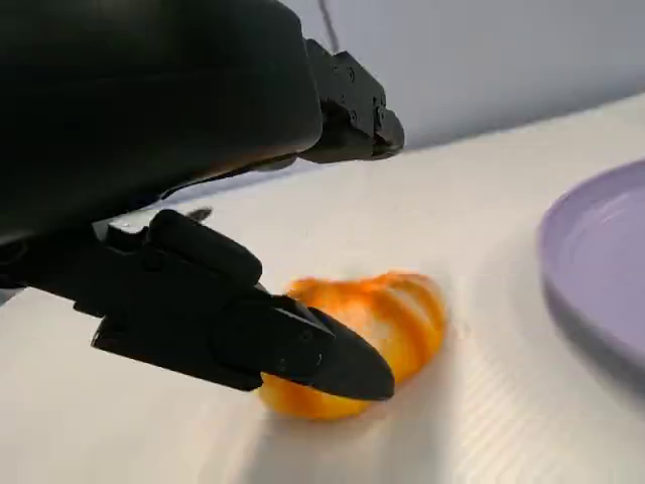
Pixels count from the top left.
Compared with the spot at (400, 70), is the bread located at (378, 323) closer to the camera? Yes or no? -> Yes.
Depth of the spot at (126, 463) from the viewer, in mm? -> 215 millimeters.
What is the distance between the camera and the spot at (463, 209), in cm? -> 33 centimeters.
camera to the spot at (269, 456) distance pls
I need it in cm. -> 19 centimeters.
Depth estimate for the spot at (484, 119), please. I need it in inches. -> 18 inches.
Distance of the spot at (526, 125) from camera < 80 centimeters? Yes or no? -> Yes.
